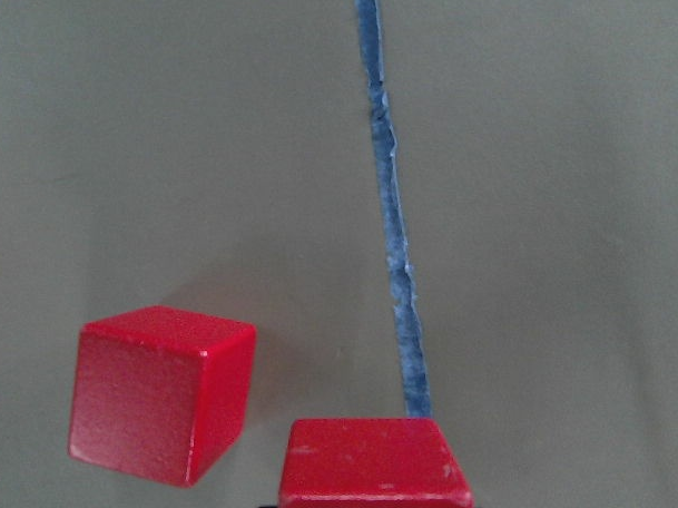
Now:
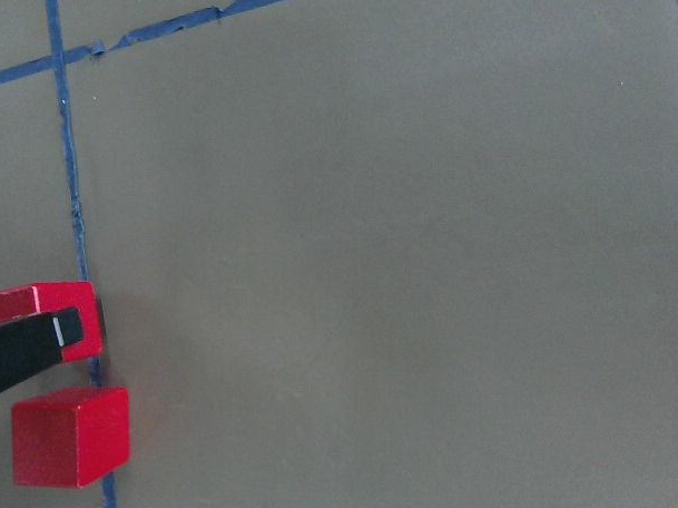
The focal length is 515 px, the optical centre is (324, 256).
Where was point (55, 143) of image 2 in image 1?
out of view
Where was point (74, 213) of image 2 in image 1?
[375, 114]
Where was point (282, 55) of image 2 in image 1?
out of view
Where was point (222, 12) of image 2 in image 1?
out of view
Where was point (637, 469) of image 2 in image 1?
out of view
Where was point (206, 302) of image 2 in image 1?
[653, 278]
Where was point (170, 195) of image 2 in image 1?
[583, 78]
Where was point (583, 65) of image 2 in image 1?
out of view
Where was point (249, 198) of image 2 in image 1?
out of view
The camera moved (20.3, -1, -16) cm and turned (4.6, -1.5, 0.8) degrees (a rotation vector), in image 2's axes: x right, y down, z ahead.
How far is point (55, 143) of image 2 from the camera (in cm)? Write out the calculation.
In image 1: out of view, so can't triangulate
Depth ≈ 37.3 cm
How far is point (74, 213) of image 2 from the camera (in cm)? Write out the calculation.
In image 1: (375, 114)
Lens distortion: small
Without the rotation = (375, 114) rotated by (-4.6, 1.5, -0.8) degrees = (386, 157)
Disparity in x = 386 − 74 = 312 px
Pixels from centre = 386 − 324 = 62 px
Depth = (focal length × move right − pixels from centre × move ahead) / disparity = (515 × 20.3 − 62 × (-16)) / 312 = (10454.5 − (-992)) / 312 = 11446.5 / 312 = 36.7 cm
